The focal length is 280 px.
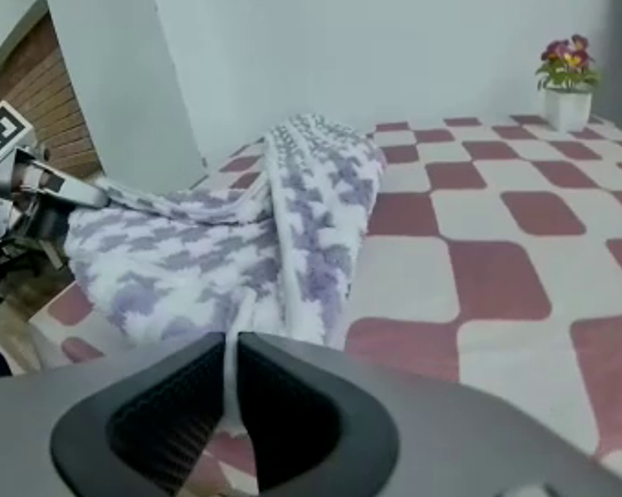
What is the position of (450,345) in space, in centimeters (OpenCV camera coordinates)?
(8.2, 5.7, 16.3)

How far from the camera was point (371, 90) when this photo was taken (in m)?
0.586

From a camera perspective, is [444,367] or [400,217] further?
[400,217]

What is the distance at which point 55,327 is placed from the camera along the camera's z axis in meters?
0.190

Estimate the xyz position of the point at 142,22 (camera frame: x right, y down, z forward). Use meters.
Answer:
(-0.335, -0.483, 0.392)

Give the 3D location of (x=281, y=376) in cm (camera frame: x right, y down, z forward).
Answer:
(-0.8, 4.1, 8.6)

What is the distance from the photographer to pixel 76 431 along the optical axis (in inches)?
1.60

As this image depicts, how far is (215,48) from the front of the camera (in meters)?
0.567

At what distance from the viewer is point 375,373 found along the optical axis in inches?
3.38

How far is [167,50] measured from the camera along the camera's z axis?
1.402ft

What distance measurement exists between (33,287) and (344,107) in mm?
2487

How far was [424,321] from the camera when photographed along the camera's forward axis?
179mm

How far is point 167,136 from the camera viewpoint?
557 mm

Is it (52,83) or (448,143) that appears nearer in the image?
(448,143)

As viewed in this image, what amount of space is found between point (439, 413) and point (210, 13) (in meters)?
0.816

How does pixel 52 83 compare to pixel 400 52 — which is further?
pixel 52 83

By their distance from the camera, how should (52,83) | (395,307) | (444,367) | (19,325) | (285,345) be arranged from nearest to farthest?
(285,345) < (444,367) < (395,307) < (52,83) < (19,325)

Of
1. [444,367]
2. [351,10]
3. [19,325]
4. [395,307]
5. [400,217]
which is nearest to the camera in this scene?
[444,367]

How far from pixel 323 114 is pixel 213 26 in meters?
0.369

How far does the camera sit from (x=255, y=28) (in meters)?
0.530

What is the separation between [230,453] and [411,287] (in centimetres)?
15.4

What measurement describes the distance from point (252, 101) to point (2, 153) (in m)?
0.592

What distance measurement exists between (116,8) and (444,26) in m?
0.736
